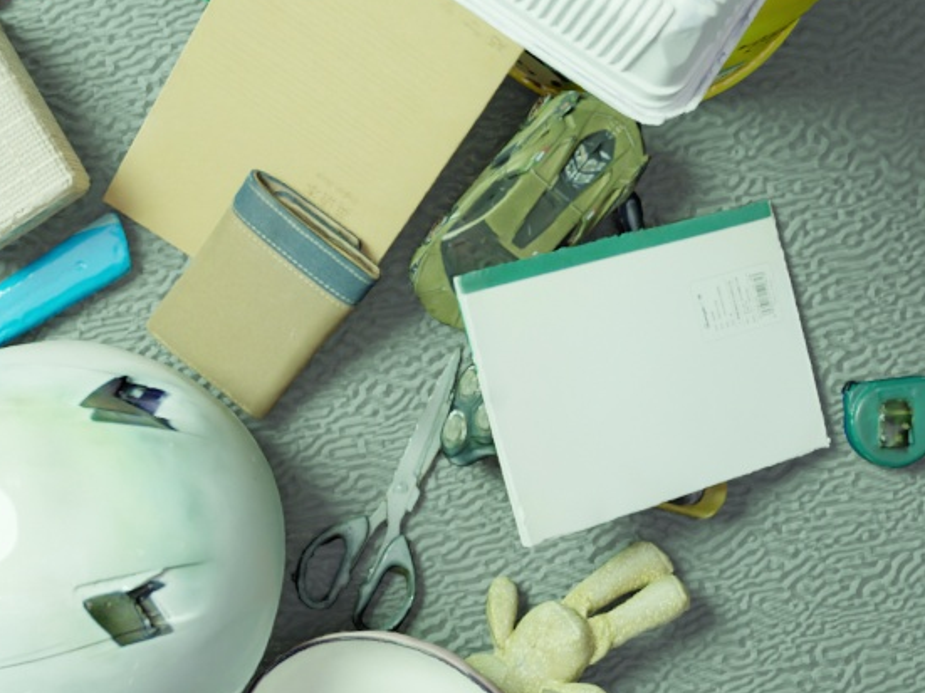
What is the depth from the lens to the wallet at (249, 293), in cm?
84.9
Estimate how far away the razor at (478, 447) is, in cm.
87.4
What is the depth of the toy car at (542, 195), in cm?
84.9
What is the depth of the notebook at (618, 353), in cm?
85.4
